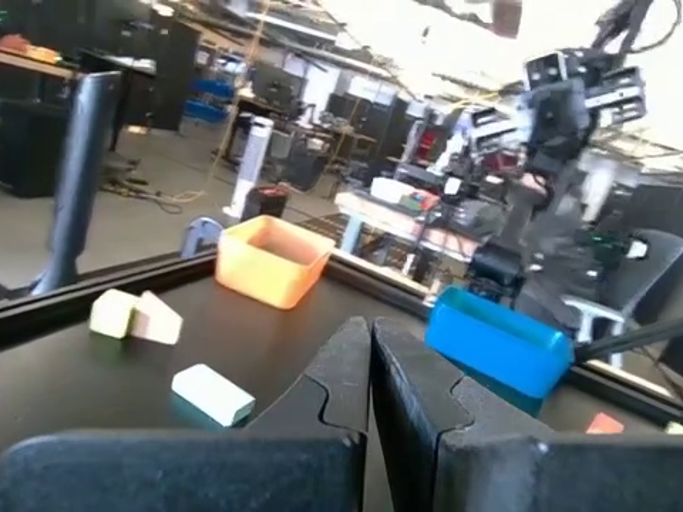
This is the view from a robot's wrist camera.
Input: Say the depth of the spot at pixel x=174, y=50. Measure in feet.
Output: 14.6 ft
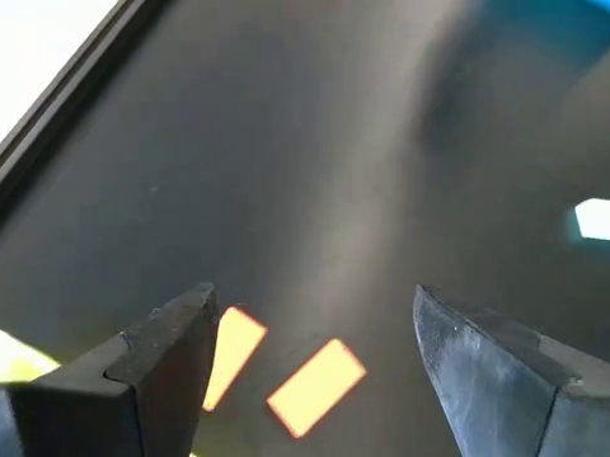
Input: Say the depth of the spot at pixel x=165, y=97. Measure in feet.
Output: 1.1 ft
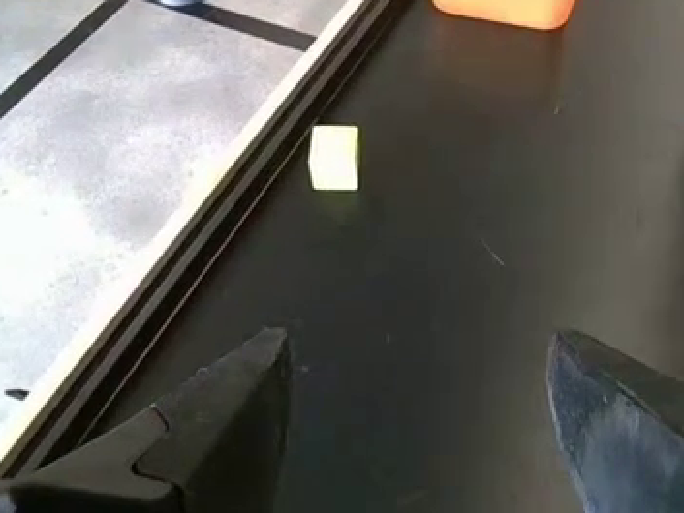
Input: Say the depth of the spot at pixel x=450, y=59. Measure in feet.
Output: 1.6 ft
